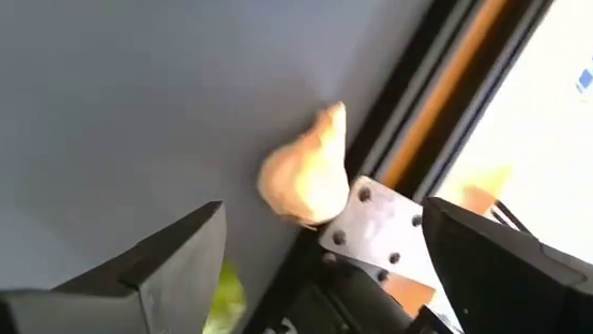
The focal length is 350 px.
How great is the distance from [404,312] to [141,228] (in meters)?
0.156

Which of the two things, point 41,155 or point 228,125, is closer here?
point 41,155

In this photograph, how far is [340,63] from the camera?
223 millimetres

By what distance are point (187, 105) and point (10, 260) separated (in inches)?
4.83

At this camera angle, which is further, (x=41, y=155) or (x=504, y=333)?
(x=41, y=155)

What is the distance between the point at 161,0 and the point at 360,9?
0.118m

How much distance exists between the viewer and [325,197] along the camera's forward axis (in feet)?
0.632

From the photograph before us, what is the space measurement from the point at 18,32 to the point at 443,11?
0.238 metres

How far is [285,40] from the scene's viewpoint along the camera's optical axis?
200mm

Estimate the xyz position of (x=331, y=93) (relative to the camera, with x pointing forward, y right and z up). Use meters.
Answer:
(0.228, 0.022, 0.048)

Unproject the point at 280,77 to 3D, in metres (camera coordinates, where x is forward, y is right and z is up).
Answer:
(0.208, -0.009, 0.054)

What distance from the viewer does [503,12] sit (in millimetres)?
243

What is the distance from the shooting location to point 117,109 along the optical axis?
0.569 ft

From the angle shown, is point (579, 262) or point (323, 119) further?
point (323, 119)

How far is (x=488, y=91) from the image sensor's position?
243 mm

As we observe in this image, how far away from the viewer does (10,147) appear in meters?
0.158

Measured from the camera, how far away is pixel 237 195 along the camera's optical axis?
224 millimetres

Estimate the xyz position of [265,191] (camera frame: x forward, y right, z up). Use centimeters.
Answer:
(19.7, -1.7, -1.3)

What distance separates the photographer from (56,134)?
165 mm

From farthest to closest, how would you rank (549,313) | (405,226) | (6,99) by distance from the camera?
(405,226) > (6,99) > (549,313)

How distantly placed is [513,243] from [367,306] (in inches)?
5.15

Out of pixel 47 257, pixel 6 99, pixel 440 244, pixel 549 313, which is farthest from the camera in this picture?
pixel 47 257

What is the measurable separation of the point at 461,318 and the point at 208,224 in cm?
6.8
